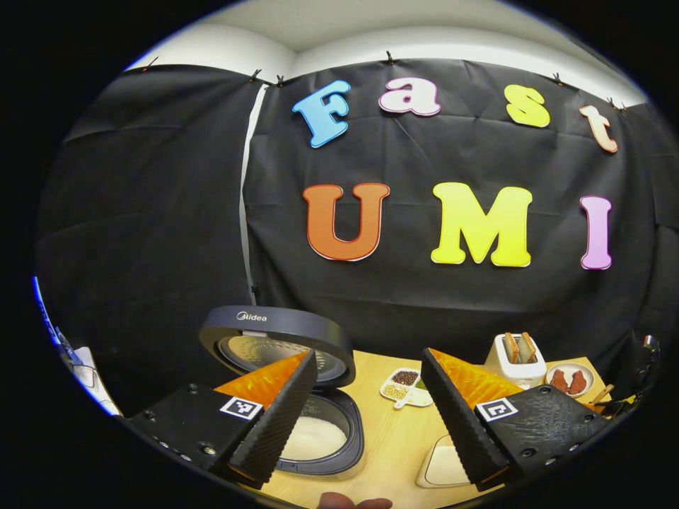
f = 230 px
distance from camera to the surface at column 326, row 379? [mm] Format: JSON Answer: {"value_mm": 326}
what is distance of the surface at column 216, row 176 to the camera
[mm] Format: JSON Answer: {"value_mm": 777}
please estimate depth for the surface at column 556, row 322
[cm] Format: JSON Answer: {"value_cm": 50}
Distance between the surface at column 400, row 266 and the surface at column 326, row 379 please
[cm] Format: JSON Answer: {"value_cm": 51}
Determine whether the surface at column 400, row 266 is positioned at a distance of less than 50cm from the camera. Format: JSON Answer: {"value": false}
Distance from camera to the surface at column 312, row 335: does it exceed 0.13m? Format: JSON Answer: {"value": true}
